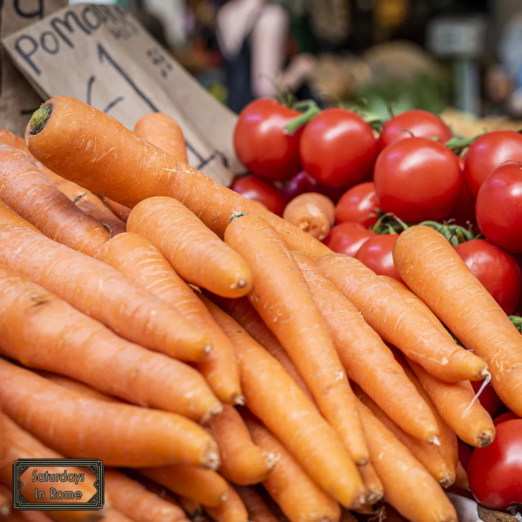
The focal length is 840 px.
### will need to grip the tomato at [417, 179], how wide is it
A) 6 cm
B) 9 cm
A

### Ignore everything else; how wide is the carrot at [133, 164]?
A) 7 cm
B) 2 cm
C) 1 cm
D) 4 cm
D

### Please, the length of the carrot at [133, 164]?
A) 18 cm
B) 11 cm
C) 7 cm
A

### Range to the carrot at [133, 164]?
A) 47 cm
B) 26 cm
A

